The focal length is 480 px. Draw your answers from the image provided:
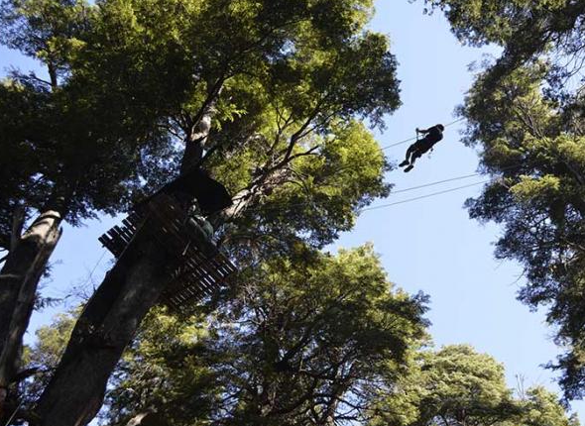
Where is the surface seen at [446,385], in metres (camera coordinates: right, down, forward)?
(4.74, 5.32, 14.75)

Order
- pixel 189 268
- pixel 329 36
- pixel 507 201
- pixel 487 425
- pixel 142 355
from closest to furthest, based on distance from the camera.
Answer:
1. pixel 189 268
2. pixel 329 36
3. pixel 142 355
4. pixel 507 201
5. pixel 487 425

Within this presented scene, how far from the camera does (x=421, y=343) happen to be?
14.2 metres

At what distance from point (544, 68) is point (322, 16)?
411cm

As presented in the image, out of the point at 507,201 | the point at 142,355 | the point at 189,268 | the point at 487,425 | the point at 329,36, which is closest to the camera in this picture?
the point at 189,268

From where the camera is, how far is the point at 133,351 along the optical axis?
10209 millimetres

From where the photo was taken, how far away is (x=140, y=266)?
5.97 metres

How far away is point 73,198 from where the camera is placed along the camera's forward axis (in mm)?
8757

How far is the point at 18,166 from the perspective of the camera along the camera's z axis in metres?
7.97

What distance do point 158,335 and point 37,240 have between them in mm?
4258

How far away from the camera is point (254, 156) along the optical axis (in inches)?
383

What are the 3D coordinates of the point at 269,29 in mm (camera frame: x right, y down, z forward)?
(-361, -2850, 7423)

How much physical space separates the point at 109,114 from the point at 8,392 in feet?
12.8

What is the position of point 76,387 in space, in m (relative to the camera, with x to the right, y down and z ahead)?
(-2.20, 1.78, 4.87)

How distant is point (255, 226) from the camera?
9231mm

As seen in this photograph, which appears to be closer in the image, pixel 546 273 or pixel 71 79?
pixel 71 79

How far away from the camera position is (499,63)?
28.5ft

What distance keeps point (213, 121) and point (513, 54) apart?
5.49 meters

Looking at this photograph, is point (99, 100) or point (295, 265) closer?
point (99, 100)

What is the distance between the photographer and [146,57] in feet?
22.8

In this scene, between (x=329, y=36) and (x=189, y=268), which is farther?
(x=329, y=36)

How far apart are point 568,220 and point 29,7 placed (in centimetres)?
1214

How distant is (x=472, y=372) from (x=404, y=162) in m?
11.7
